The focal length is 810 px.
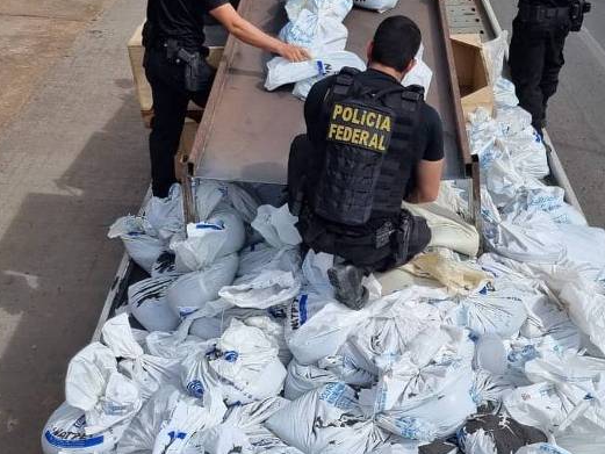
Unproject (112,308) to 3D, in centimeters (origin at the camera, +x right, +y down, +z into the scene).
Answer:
(-92, 39, 389)

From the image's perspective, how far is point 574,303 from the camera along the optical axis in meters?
3.55

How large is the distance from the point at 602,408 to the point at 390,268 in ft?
3.30

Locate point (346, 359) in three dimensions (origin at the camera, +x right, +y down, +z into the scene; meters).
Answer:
(0.18, 0.53, 3.22)

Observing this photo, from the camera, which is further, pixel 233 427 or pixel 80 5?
pixel 80 5

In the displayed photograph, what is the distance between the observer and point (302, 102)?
14.6 ft

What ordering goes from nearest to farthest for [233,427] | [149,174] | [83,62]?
[233,427] < [149,174] < [83,62]

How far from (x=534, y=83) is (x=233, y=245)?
3.29 m

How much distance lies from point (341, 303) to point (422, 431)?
0.70m

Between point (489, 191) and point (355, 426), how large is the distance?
6.61 ft

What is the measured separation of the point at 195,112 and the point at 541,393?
3.13 m

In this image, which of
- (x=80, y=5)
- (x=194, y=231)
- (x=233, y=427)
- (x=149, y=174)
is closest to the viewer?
(x=233, y=427)

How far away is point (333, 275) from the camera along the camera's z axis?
3.36m

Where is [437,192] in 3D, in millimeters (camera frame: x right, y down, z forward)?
(567, -146, 3409)

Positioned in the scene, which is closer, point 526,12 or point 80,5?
point 526,12

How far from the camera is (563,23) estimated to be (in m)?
5.90

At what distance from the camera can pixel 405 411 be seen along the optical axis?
2901 mm

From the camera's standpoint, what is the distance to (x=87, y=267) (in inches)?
219

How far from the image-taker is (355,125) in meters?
3.11

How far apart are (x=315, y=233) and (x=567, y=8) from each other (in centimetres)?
348

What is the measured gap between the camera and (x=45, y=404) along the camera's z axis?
14.7ft

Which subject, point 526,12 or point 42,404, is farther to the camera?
point 526,12

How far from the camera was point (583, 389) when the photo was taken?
10.2ft
